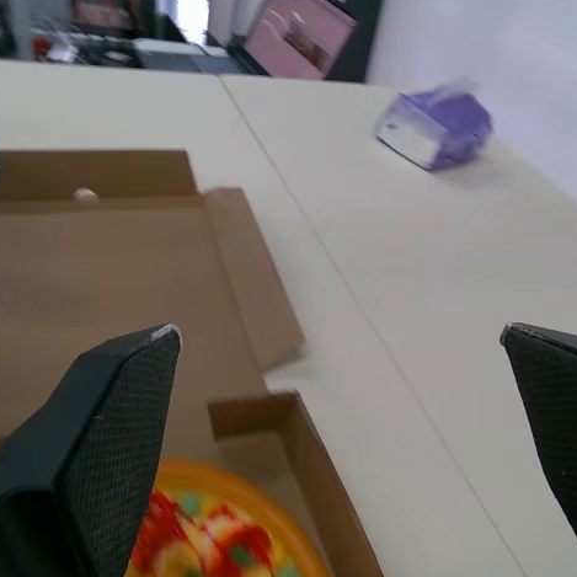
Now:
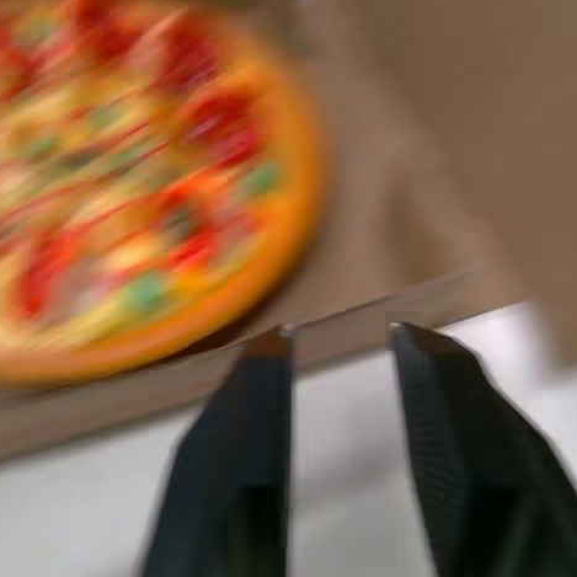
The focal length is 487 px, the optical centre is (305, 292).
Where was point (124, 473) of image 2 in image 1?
out of view
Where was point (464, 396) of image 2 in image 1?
on the gripper
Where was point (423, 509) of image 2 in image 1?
on the gripper
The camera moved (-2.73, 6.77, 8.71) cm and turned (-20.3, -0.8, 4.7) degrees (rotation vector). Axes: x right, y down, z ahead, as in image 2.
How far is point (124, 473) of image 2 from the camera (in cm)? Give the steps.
In image 1: out of view, so can't triangulate
Depth ≈ 13.8 cm
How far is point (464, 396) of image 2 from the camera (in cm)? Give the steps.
In image 1: it moves with the camera, so can't triangulate
Depth ≈ 7.0 cm
